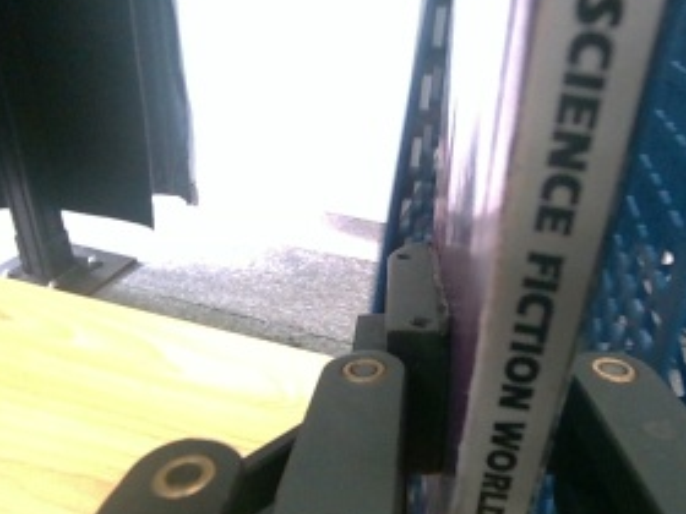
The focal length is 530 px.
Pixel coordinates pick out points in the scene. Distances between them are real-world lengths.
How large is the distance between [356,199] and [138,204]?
651mm

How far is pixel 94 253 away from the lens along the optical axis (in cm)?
162.4

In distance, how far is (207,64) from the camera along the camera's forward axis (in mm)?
1713

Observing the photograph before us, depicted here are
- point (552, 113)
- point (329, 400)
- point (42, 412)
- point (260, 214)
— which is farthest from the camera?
point (260, 214)

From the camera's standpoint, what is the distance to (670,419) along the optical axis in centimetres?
6.0

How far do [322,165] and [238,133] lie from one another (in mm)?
296

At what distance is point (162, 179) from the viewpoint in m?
1.843

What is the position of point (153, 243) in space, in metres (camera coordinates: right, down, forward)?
(-0.566, -0.041, 1.694)

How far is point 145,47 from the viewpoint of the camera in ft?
5.177

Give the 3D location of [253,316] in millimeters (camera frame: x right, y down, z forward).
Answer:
(-221, 152, 1394)

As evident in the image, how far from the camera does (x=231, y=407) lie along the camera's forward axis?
33.0 cm

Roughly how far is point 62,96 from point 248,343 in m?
1.200

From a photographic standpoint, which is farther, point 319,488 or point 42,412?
point 42,412

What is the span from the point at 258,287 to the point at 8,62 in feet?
2.493

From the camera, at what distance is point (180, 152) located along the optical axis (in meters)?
1.857

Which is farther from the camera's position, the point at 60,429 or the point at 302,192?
the point at 302,192

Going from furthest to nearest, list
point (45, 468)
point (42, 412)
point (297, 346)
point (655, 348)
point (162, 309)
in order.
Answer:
point (162, 309)
point (297, 346)
point (42, 412)
point (45, 468)
point (655, 348)

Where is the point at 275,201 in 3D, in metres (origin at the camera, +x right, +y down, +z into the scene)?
(-0.223, -0.190, 1.871)

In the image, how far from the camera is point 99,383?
346 mm

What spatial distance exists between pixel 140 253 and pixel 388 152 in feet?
2.598

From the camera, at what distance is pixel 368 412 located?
6.5cm

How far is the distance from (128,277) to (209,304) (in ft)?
0.870
